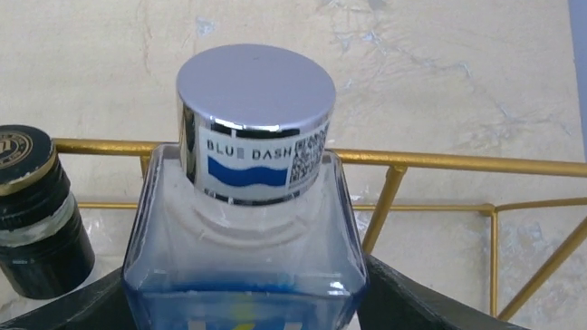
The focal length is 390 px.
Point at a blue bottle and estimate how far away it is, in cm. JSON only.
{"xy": [248, 289], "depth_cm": 8.8}
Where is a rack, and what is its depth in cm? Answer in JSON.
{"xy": [447, 160], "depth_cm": 13.3}
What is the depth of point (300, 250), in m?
0.092
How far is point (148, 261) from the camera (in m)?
0.090
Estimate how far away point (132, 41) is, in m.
0.334
